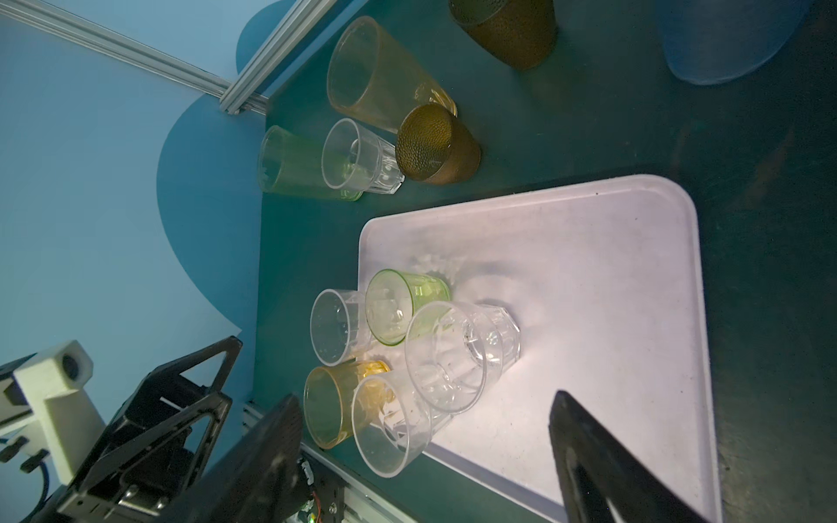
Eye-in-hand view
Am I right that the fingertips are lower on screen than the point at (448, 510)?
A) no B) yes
A) no
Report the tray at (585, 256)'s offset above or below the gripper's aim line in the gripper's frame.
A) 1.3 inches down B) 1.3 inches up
A) 1.3 inches down
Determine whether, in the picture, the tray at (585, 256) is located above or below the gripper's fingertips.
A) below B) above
B) above
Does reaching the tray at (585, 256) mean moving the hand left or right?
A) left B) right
B) right
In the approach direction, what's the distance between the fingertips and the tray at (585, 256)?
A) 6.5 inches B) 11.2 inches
A) 6.5 inches
